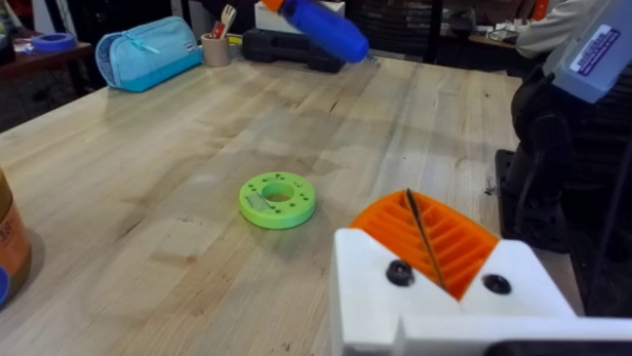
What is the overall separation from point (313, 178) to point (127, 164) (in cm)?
30.4

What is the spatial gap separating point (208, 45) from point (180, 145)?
37.0 centimetres

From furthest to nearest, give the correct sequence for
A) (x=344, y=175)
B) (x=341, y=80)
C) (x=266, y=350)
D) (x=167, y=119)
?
(x=341, y=80) → (x=167, y=119) → (x=344, y=175) → (x=266, y=350)

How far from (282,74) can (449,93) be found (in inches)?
16.30

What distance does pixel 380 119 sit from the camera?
685mm

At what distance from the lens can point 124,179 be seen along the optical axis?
552 millimetres

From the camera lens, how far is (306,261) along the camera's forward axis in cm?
38.7

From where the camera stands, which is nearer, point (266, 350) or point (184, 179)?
point (266, 350)

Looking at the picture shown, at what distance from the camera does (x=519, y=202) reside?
1.374 ft

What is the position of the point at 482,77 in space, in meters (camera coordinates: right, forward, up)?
(0.401, 0.864, 0.242)

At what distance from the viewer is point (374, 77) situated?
2.933ft

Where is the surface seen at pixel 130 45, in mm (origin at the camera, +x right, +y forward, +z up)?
(-364, 733, 260)

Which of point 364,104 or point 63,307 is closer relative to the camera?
point 63,307

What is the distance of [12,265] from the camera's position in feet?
1.14

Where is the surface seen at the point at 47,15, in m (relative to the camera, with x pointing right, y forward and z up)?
(-1.300, 1.818, 0.786)

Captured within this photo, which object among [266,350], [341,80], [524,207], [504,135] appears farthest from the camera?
[341,80]

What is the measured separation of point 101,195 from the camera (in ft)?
1.69

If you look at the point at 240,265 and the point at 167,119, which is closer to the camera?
the point at 240,265

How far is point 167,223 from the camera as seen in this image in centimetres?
45.7

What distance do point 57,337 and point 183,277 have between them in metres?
0.11

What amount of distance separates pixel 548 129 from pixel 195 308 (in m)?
0.40

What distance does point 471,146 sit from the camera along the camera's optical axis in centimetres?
57.9

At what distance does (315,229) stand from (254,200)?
83mm
